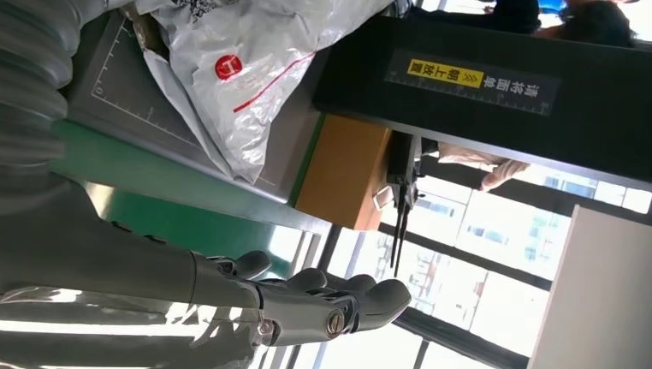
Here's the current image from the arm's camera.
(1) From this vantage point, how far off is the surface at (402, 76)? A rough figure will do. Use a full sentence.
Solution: The range from the camera to the surface at (402, 76) is 49 cm.
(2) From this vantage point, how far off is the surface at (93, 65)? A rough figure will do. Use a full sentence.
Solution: The range from the camera to the surface at (93, 65) is 22 cm.
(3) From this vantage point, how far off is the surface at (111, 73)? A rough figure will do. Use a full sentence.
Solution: The range from the camera to the surface at (111, 73) is 23 cm.
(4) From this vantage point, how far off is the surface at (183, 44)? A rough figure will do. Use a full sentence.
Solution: The range from the camera to the surface at (183, 44) is 23 cm.
